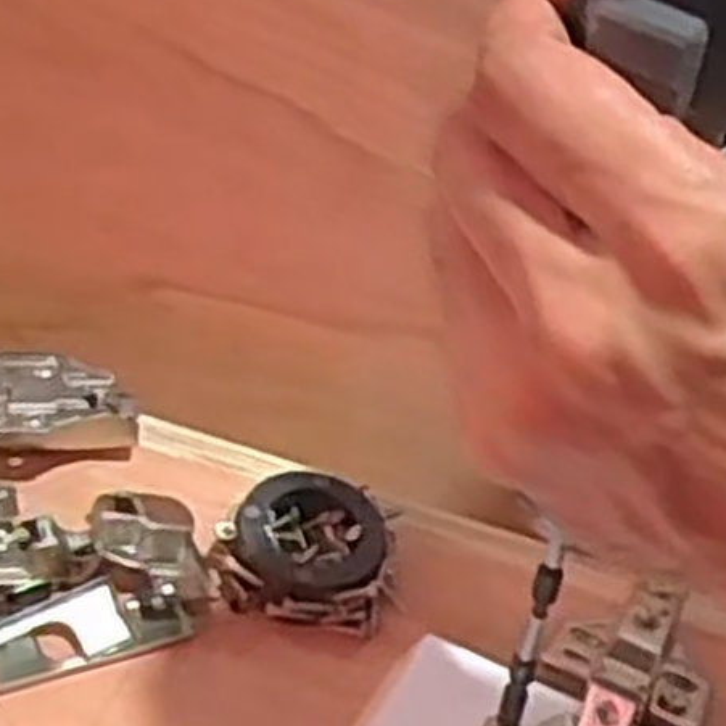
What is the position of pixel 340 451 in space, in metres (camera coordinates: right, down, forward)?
(-0.015, 0.059, 0.886)

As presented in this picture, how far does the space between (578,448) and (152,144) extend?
59.8 centimetres

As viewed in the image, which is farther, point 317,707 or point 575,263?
point 317,707

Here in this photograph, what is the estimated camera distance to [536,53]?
0.236m

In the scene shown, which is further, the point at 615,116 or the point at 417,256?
the point at 417,256

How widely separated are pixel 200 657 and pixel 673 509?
0.713 feet

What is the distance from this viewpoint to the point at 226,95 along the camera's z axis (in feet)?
2.523

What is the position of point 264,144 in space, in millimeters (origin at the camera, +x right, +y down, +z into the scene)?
(-60, -135, 780)

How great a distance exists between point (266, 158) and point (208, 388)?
0.617 feet

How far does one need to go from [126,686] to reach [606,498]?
0.207 metres

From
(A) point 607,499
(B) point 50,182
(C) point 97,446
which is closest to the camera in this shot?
(A) point 607,499

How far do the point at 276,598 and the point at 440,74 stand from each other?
1.298ft

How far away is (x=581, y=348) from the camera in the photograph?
0.228 metres

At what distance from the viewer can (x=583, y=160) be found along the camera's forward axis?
0.228m

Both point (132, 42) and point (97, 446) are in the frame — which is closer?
point (97, 446)

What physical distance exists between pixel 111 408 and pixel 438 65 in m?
0.340

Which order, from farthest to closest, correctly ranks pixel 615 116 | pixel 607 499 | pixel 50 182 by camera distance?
pixel 50 182 → pixel 607 499 → pixel 615 116

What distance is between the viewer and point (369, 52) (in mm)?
737

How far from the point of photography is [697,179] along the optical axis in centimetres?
22.4

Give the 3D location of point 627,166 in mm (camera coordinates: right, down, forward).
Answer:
(47, -35, 224)

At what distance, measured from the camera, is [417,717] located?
1.274ft

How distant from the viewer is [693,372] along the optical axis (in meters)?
0.228

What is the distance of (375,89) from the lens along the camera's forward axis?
2.449ft
